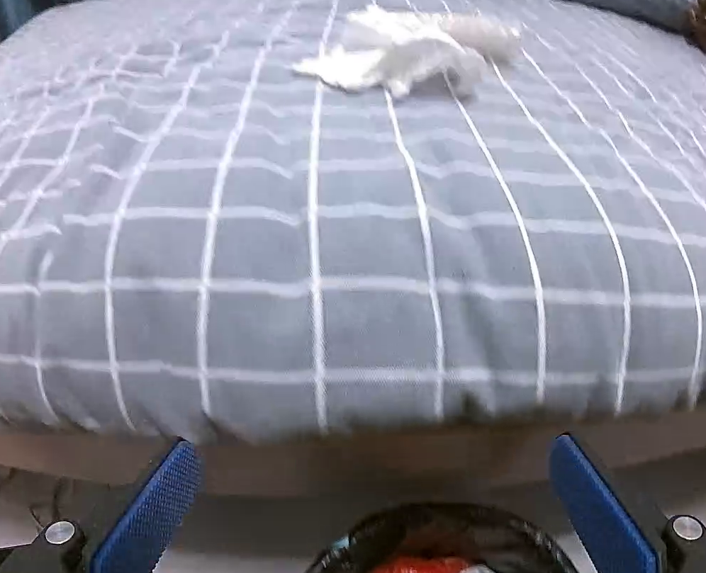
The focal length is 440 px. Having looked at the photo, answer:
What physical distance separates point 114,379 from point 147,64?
31.7cm

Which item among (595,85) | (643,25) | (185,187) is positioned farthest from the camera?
(643,25)

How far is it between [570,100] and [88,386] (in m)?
0.39

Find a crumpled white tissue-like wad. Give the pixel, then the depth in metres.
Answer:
[412, 49], 0.272 metres

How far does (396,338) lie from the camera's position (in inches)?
6.84

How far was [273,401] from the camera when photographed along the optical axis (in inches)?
6.76

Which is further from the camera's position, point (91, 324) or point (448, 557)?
point (448, 557)

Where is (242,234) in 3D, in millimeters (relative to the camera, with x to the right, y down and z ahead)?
(-49, -23, 188)

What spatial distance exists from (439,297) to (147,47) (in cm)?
40.5

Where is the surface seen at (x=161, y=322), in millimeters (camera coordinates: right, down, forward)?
(-82, 14, 174)

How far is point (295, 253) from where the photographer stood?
18.4 cm

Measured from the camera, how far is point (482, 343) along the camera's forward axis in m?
0.17

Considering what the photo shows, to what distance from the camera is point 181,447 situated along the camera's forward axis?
10.0 cm

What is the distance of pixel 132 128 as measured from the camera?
242 millimetres

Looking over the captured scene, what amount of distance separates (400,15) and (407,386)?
0.31 m

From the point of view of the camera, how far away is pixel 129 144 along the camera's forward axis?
230mm

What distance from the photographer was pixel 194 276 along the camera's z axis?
7.02 inches

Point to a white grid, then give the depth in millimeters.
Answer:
[376, 212], 195 millimeters

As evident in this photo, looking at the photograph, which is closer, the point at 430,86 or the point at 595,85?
the point at 430,86
